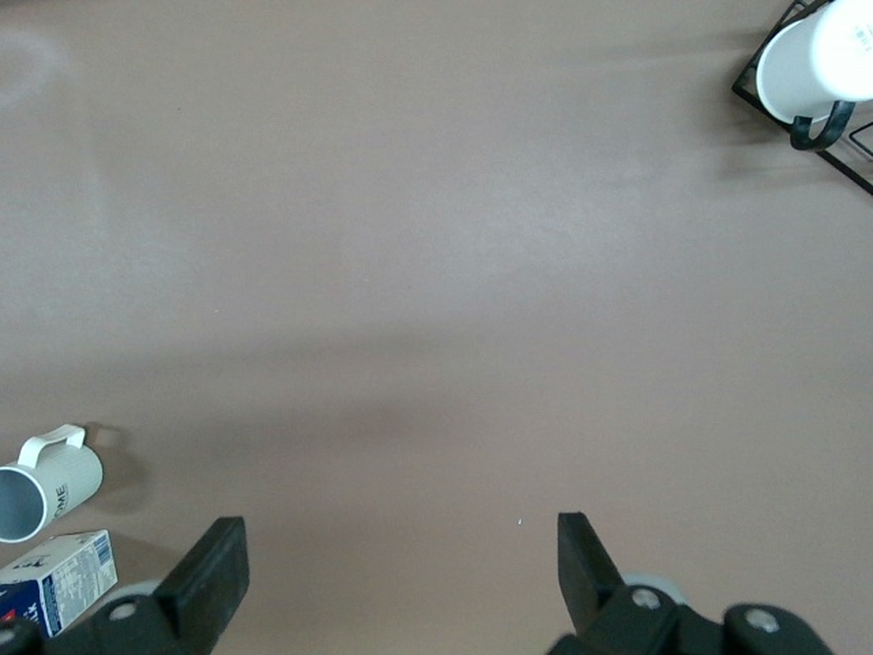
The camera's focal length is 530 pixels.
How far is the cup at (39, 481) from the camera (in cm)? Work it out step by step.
Real size: about 8.1 cm
Endpoints: (20, 453), (63, 515)
Size in pixels = sqrt((63 - 20)^2 + (515 - 453)^2) = 75 px
Distance from the camera = focal length * real size / size in pixels = 530 * 8.1 / 75 = 57.2 cm
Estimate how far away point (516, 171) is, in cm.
58.5
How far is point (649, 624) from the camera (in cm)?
9.6
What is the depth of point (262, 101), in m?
0.585
